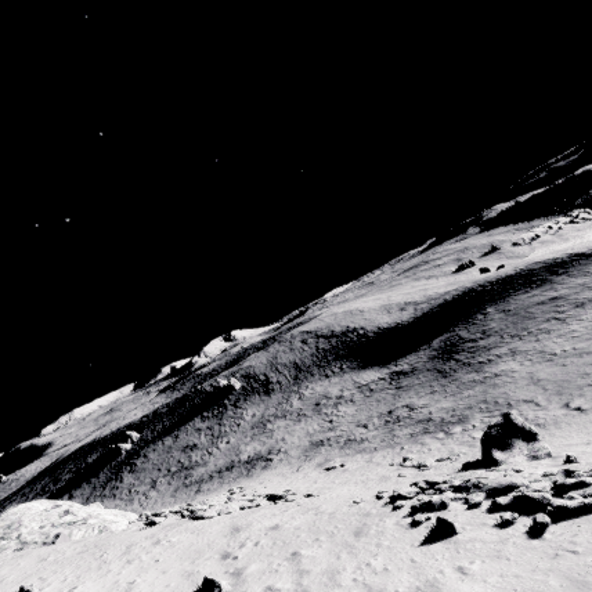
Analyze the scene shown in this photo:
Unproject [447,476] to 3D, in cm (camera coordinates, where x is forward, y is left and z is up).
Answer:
(2050, -705, -821)

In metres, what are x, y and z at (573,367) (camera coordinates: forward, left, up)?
(32.54, -21.34, -5.46)

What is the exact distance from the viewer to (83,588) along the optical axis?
54.5 feet

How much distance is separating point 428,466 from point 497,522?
46.9 ft

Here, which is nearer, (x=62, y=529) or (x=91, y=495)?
(x=62, y=529)

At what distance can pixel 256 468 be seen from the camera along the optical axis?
56049 millimetres

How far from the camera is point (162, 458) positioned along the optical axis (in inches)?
3186

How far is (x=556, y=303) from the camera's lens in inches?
2069

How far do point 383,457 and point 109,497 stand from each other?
57.3 m

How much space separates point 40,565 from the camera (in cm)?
2063

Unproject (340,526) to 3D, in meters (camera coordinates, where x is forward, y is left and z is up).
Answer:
(16.38, -1.71, -8.07)

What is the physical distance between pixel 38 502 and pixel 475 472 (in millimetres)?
26301

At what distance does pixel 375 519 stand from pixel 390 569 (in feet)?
14.8

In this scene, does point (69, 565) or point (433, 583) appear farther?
point (69, 565)

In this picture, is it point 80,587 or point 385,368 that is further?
point 385,368

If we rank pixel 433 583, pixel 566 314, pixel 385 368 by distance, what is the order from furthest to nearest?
pixel 385 368
pixel 566 314
pixel 433 583

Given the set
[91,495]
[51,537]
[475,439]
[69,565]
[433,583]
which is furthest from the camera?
[91,495]

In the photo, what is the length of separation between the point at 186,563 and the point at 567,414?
75.1 ft

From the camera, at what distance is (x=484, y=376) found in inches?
1680

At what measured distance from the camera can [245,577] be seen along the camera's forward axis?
45.6ft

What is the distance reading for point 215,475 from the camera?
63032 mm

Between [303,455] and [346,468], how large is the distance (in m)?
17.0

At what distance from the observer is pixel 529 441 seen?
2285 cm
